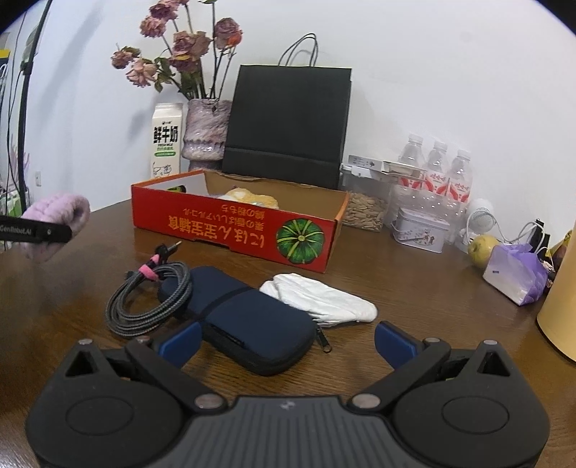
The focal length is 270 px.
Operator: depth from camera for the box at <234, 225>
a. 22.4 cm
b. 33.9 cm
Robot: b
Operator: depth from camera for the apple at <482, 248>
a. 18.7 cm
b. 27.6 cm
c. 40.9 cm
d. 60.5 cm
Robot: c
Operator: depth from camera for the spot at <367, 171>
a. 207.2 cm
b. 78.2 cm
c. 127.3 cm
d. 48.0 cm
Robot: d
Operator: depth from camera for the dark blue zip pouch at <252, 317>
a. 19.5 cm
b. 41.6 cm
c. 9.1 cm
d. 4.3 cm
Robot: a
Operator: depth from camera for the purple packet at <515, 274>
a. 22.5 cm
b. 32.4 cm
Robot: b
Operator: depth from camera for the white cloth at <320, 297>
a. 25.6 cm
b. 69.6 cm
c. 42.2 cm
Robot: a
